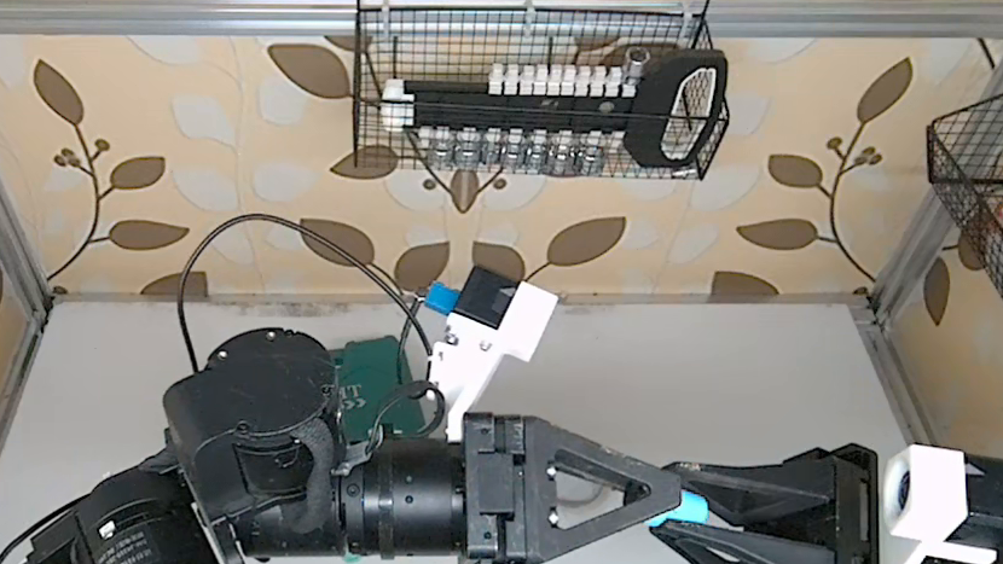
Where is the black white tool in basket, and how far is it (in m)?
(670, 110), 0.853 m
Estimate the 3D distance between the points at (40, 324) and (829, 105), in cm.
105.4
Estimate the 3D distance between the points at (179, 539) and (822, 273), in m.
1.094
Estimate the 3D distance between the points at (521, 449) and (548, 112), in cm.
55.5
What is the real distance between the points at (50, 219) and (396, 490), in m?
0.932
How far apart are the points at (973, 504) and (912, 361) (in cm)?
97.9
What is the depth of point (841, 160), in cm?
109.0
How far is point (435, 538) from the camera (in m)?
0.407
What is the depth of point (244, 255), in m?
1.207
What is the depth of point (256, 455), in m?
0.356
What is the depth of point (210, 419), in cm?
34.6
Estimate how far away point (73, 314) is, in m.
1.248
